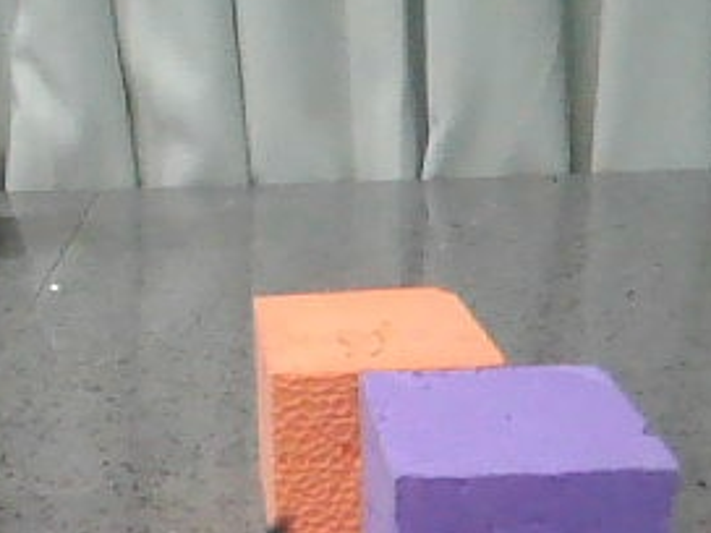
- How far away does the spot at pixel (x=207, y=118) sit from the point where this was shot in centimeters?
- Relative to the camera, the spot at pixel (x=207, y=118) sits at a depth of 77 cm.
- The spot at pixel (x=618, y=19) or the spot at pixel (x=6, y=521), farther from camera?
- Depth comparison of the spot at pixel (x=618, y=19) and the spot at pixel (x=6, y=521): the farther is the spot at pixel (x=618, y=19).
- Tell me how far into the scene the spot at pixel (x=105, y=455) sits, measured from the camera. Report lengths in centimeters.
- Relative to the camera, the spot at pixel (x=105, y=455) sits at a depth of 41 cm.
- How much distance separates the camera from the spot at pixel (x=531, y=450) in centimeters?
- The camera sees the spot at pixel (x=531, y=450) at a depth of 28 cm.
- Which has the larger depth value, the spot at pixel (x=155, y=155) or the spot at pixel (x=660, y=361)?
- Ranking the spot at pixel (x=155, y=155) and the spot at pixel (x=660, y=361) by depth, the farther comes out as the spot at pixel (x=155, y=155).
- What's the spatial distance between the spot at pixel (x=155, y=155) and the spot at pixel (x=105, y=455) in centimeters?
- Between the spot at pixel (x=155, y=155) and the spot at pixel (x=105, y=455), the distance is 40 cm.
